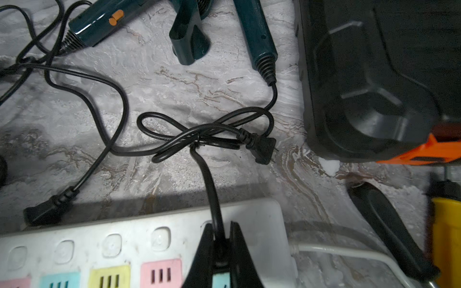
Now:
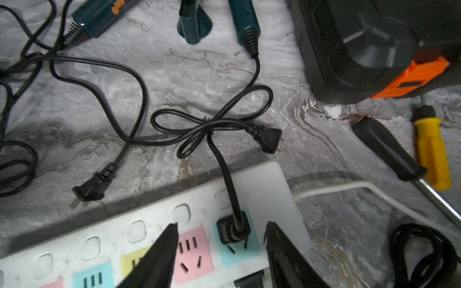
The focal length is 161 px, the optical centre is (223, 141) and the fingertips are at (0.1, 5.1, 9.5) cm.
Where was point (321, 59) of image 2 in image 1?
[316, 108]
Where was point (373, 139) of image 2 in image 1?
[373, 214]
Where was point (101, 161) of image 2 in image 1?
[68, 179]
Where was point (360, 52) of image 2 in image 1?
[359, 116]
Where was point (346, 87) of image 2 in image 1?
[341, 150]
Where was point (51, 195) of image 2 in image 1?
[13, 207]
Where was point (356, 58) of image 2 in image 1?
[354, 122]
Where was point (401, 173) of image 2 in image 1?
[405, 267]
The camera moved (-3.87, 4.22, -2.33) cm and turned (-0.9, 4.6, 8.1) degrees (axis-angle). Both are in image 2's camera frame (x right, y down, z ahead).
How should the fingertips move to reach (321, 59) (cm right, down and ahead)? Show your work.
Match in image 1: (316, 108)
Lens distortion: small, but non-square pixels can throw off triangulation
Depth ≈ 17.3 cm
Right of the camera ≈ 10.6 cm
Down from the camera ≈ -8.2 cm
From the fingertips = (right, down, depth) - fingertips = (10.6, -8.2, 17.3) - (0.1, 5.1, 9.5) = (10.5, -13.3, 7.8) cm
Between the fingers? no
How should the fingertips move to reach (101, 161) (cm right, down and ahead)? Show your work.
Match in image 1: (68, 179)
Lens distortion: small
Without the rotation = (68, 179) rotated by (0.9, -4.6, -8.1) degrees = (49, 204)
Disparity in x = 49 - 101 = -52 px
Pixels from centre = 49 - 223 = -174 px
Depth = (focal length · move right - pixels from centre · move ahead) / disparity = (161 · (-3.87) - (-174) · (-2.33)) / (-52) = (-623.07 - 405.42) / (-52) = -1028.49 / (-52) = 19.8 cm
Right of the camera ≈ -15.0 cm
Down from the camera ≈ 2.3 cm
From the fingertips = (right, down, depth) - fingertips = (-15.0, 2.3, 19.8) - (0.1, 5.1, 9.5) = (-15.1, -2.8, 10.3) cm
Between the fingers? no
